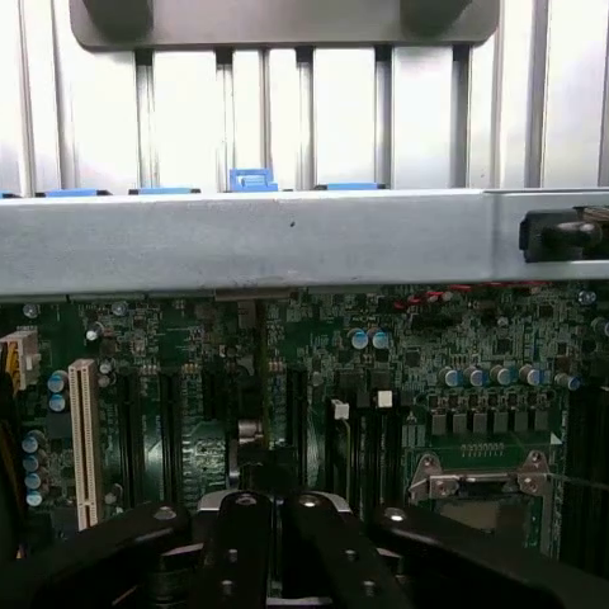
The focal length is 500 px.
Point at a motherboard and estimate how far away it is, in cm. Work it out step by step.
Location: (428, 396)
Edges: (20, 418), (571, 418)
Apparent size = 571 − 20 = 551 px
True size ≈ 27.5 cm
Depth = focal length × true size ÷ apparent size = 500 × 27.5 ÷ 551 = 25.0 cm
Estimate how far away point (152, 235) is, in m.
0.087
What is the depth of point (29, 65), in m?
0.243
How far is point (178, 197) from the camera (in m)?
0.087
